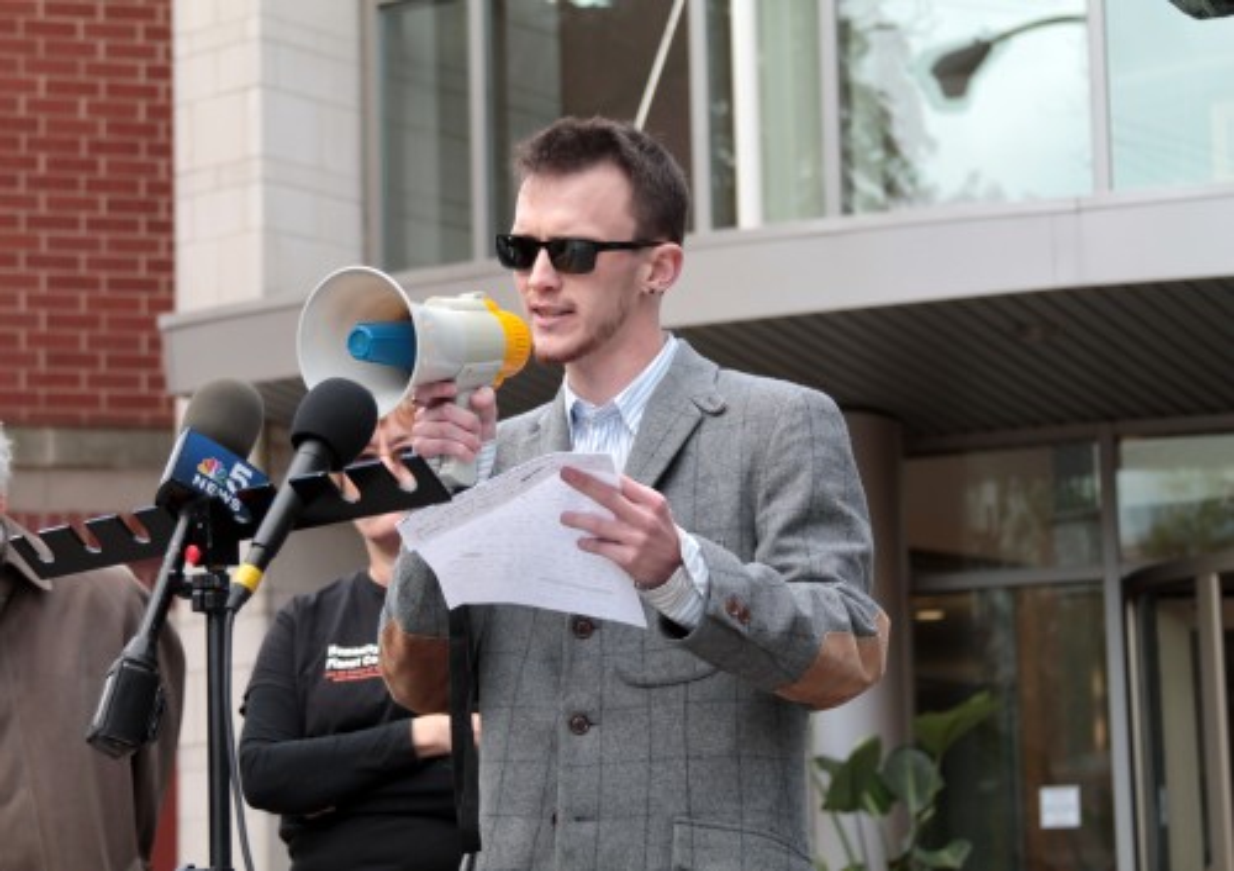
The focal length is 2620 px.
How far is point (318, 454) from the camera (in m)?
3.760
